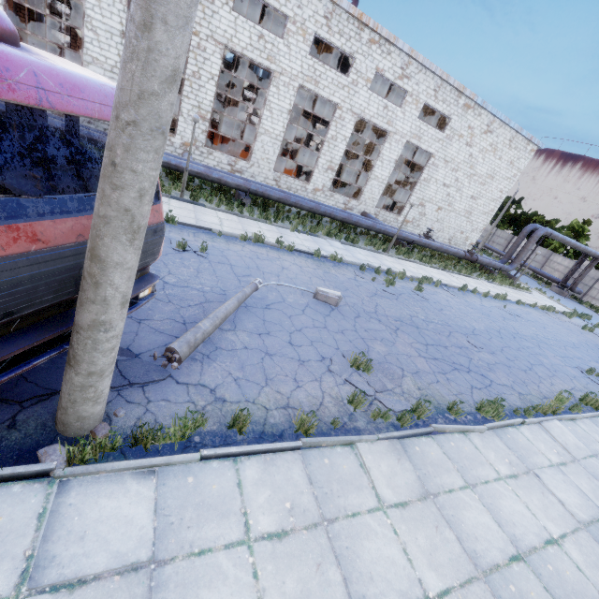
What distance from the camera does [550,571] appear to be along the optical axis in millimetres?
4375

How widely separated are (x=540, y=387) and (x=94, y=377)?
40.6 feet

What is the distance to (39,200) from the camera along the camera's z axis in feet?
9.05

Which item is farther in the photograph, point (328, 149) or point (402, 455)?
point (328, 149)

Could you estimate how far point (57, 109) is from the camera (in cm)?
274

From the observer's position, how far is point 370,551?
12.2ft

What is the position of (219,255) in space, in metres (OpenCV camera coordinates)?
(-2.61, -1.45, 9.78)

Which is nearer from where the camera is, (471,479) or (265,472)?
(265,472)

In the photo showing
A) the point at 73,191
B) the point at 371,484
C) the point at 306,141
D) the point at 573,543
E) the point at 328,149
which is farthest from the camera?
the point at 306,141

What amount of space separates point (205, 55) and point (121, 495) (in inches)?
783

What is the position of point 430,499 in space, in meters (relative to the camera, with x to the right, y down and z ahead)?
(2.05, 3.13, 4.69)

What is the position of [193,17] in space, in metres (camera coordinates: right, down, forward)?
(-0.76, -2.01, 2.14)

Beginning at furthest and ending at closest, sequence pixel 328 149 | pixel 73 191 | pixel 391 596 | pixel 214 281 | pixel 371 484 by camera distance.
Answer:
pixel 328 149, pixel 214 281, pixel 371 484, pixel 73 191, pixel 391 596

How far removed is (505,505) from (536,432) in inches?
131

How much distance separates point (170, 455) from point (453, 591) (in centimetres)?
390

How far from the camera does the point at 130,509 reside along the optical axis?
3.21 meters

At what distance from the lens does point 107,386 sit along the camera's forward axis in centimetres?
353

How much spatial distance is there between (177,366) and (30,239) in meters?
2.71

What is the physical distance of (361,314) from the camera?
9.81m

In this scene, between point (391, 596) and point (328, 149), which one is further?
point (328, 149)

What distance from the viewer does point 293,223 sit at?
17.3 meters

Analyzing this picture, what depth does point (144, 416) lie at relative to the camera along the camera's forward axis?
4.18 metres

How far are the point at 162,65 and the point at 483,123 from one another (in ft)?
94.6
